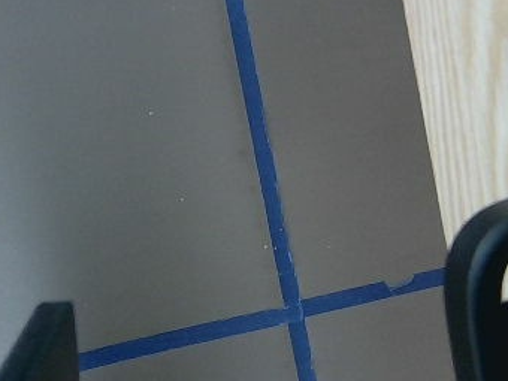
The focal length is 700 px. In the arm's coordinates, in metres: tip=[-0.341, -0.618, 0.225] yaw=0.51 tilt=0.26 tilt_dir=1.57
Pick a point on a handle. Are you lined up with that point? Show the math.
Handle: pixel (492, 318)
Spot straight below the gripper: (213, 233)
Offset right in the image ≈ 0.038 m
Offset up in the image ≈ 0.004 m
Image right, in the arm's axes = (cos(yaw), sin(yaw)) = (cos(0.51), sin(0.51)) = (0.873, 0.488)
Image up, in the arm's axes = (-sin(yaw), cos(yaw)) = (-0.488, 0.873)
Move = offset right × image right + offset up × image up = 0.038 × (0.873, 0.488) + 0.004 × (-0.488, 0.873) = (0.031, 0.022) m
Target = tip + move = (-0.341, -0.618) + (0.031, 0.022) = (-0.310, -0.596) m
Distance to move = √(0.031² + 0.022²) = 0.038 m
Lined up (within 0.02 m)? 0.038 ≥ 0.02, so no
